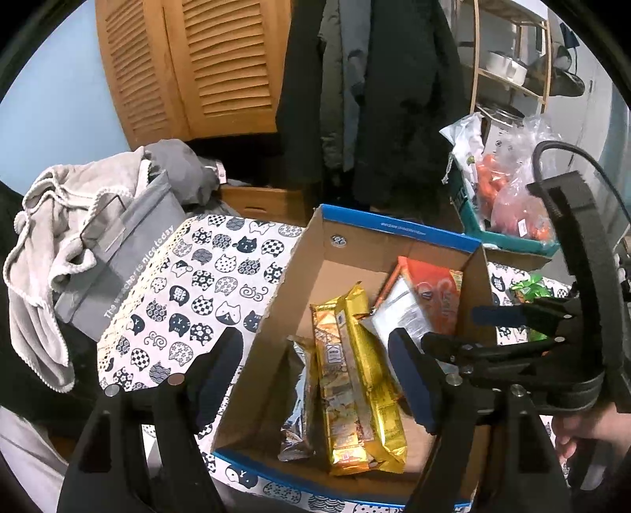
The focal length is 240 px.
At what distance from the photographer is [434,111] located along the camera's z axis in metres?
0.42

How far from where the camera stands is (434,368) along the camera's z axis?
78 millimetres

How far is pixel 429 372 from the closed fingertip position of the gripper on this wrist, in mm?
70

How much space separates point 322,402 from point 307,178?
0.52 m

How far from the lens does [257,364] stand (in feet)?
0.68

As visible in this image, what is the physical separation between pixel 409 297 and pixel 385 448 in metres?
0.15

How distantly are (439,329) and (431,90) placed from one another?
0.48 m

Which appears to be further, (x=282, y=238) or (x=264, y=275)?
(x=282, y=238)

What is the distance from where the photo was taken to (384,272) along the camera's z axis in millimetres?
371

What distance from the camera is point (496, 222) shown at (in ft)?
1.45

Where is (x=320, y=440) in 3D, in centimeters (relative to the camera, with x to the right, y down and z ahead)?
(0.7, 19.8, 22.4)

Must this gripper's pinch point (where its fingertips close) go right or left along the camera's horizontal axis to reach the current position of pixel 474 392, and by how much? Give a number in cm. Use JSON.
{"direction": "right", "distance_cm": 5.7}

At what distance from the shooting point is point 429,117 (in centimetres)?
42.9

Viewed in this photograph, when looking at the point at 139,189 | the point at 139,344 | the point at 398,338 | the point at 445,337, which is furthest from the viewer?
the point at 139,189

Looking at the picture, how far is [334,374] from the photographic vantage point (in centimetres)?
25.0

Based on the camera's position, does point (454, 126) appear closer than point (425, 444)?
No

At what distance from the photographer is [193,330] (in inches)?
13.11

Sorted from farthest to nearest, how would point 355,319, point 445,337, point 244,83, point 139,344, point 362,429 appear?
point 244,83, point 139,344, point 355,319, point 362,429, point 445,337

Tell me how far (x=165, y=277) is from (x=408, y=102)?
570mm

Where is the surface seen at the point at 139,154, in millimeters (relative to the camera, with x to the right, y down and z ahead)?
(-406, -259, 410)

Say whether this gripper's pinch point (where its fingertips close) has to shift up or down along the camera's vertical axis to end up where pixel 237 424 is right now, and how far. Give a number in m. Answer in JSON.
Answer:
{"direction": "down", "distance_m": 0.110}

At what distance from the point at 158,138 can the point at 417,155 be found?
0.87 meters

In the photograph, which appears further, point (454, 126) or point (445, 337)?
point (454, 126)

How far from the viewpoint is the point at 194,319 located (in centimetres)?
34.2

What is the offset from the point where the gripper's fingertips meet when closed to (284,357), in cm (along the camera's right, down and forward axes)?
(-3.6, 7.7, 14.8)

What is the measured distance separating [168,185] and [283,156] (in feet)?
0.98

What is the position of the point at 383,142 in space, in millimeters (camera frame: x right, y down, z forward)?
(147, -261, 451)
